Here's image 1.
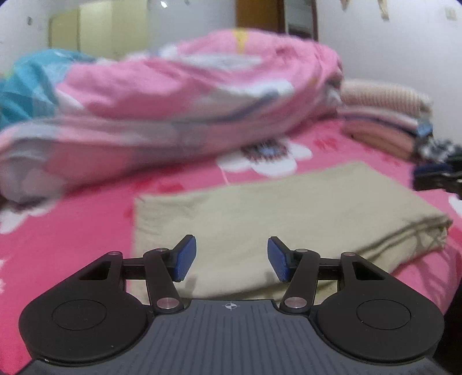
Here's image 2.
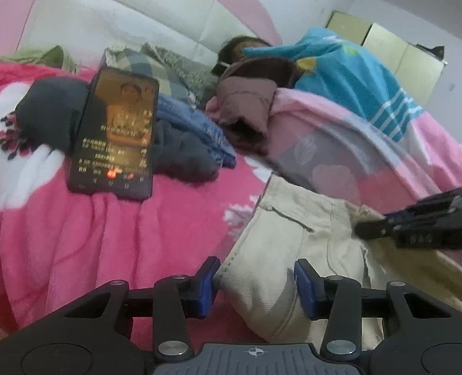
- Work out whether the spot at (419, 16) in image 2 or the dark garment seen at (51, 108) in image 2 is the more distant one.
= spot at (419, 16) in image 2
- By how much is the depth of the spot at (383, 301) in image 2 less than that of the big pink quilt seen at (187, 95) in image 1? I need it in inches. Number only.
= 11.7
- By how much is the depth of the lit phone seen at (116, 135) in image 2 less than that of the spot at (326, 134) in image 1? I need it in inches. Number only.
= 16.3
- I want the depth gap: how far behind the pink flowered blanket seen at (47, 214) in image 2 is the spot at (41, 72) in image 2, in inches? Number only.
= 6.7
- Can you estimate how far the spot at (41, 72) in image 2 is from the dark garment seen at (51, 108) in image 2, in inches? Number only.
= 8.4
